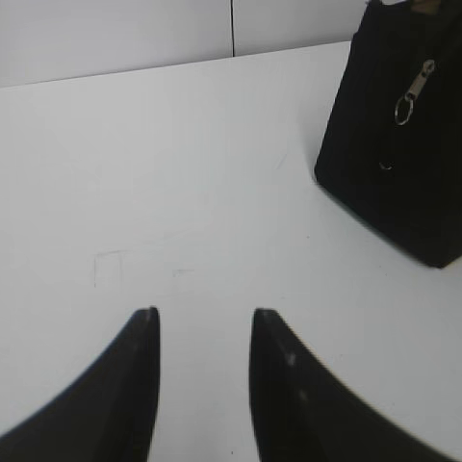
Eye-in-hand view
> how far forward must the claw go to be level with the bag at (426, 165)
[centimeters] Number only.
26.1
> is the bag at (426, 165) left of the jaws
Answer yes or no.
No
